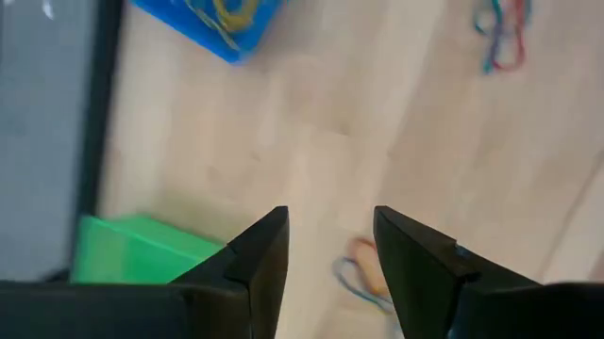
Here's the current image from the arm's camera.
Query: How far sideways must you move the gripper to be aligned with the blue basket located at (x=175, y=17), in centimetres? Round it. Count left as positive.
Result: 12
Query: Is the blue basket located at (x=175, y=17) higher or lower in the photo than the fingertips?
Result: higher
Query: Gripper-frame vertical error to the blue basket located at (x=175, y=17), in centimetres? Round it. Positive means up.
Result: 9
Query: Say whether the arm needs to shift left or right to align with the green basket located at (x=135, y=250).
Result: left
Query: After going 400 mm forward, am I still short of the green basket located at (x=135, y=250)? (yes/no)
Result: no
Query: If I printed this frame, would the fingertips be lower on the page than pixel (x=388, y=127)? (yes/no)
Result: yes
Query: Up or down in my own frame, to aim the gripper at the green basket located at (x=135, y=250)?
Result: down
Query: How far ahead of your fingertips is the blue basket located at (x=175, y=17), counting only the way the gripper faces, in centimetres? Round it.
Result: 18
